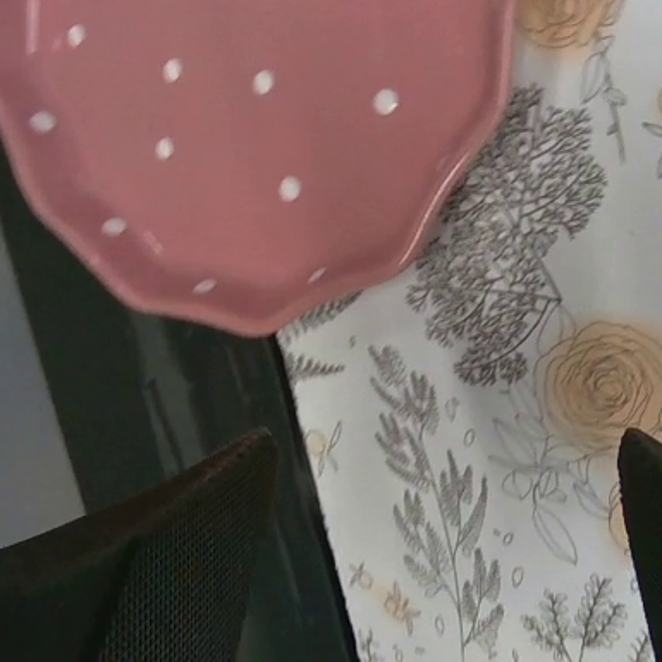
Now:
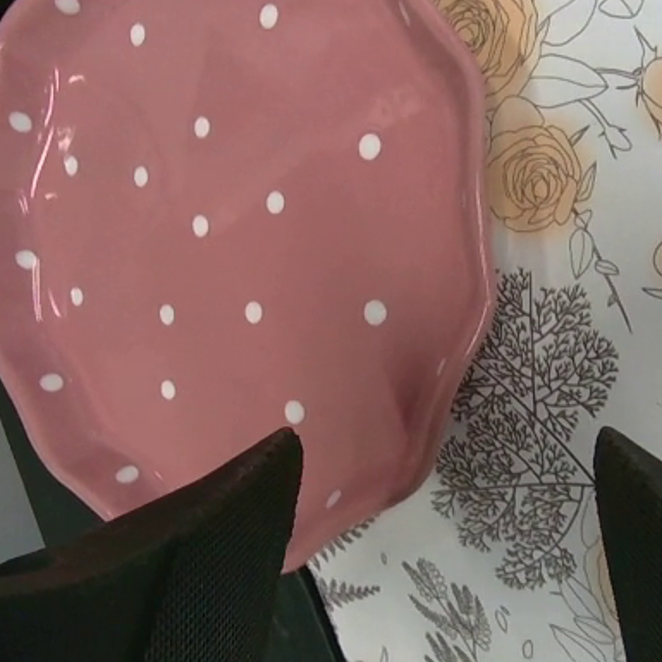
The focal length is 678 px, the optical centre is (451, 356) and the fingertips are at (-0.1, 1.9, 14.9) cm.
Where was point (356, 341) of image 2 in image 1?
[361, 129]
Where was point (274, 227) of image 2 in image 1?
out of view
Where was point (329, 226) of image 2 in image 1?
[353, 5]
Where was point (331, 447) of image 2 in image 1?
[320, 228]
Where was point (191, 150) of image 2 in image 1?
out of view
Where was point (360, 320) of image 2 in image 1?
[369, 108]
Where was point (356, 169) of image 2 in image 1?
out of view
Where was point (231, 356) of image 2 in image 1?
[233, 125]
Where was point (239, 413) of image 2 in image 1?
[234, 183]
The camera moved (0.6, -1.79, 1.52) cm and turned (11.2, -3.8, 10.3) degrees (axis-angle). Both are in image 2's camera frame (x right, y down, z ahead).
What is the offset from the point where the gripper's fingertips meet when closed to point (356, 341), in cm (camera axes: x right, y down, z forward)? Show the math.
Match in image 1: (361, 129)
Lens distortion: small
Without the rotation = (361, 129) rotated by (-11.2, 3.8, -10.3) degrees = (384, 284)
Parallax in y = 284 − 341 = -57 px
Pixels from centre = 284 − 356 = -72 px
Depth = (focal length × move down − pixels from centre × move ahead) / parallax = (678 × (-1.79) − (-72) × 1.52) / (-57) = (-1213.62 − (-109.44)) / (-57) = -1104.18 / (-57) = 19.4 cm
Right of the camera = (x − centre x) × depth / focal length = (356 − 451) × 19.4 / 678 = -2.7 cm
Down from the camera = (y − centre y) × depth / focal length = (341 − 356) × 19.4 / 678 = -0.4 cm
From the fingertips = (right, down, depth) − fingertips = (-2.7, -0.4, 19.4) − (-0.1, 1.9, 14.9) = (-2.6, -2.3, 4.5) cm
If I closed now, would that point be between the fingertips? no
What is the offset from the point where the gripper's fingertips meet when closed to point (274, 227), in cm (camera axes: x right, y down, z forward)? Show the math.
Match in image 1: out of view, so can't triangulate
Estimated depth ≈ 19.5 cm
Right of the camera = (x − centre x) × depth / focal length = (274 − 451) × 19.5 / 678 = -5.1 cm
Down from the camera = (y − centre y) × depth / focal length = (227 − 356) × 19.5 / 678 = -3.7 cm
From the fingertips = (right, down, depth) − fingertips = (-5.1, -3.7, 19.5) − (-0.1, 1.9, 14.9) = (-5.0, -5.6, 4.6) cm
If I closed now, would that point be between the fingertips? no
